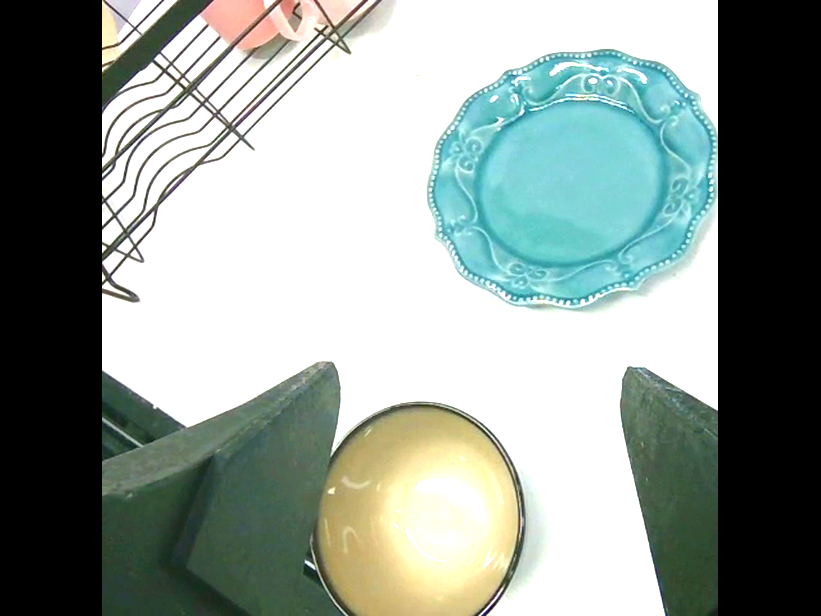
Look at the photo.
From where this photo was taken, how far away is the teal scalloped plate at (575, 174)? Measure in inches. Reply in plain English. I'd say 15.8 inches.
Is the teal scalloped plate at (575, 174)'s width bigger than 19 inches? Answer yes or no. No
